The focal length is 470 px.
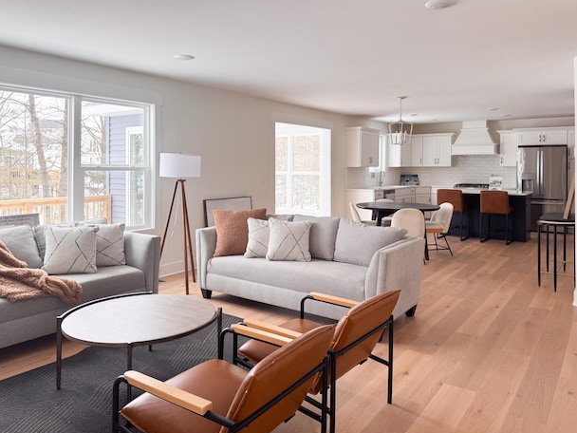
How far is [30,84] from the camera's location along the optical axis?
4.29 metres

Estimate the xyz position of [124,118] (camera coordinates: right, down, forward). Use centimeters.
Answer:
(-184, -110, 528)

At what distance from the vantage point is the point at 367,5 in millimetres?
3101

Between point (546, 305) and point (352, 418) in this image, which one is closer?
point (352, 418)

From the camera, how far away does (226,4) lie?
10.1ft

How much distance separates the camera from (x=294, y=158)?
371 inches

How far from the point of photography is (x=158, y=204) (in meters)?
5.58

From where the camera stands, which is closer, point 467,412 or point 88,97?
point 467,412

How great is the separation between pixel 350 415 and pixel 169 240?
3840 mm

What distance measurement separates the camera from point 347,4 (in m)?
3.09

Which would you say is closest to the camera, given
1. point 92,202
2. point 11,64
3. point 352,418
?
point 352,418

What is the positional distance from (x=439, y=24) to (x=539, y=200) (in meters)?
7.03

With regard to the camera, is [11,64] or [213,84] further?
[213,84]

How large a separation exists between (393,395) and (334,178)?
6585mm

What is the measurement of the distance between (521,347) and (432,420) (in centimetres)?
140

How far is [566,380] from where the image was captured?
2.88 meters

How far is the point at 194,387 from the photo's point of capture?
191 centimetres

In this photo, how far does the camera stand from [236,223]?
4.69 meters

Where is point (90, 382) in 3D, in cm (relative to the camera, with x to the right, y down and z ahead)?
(-120, 101, 284)

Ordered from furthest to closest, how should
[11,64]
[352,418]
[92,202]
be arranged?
[92,202] → [11,64] → [352,418]

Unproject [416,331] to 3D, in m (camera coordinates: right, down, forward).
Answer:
(1.03, 0.93, 3.76)

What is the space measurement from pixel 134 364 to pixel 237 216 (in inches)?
77.3
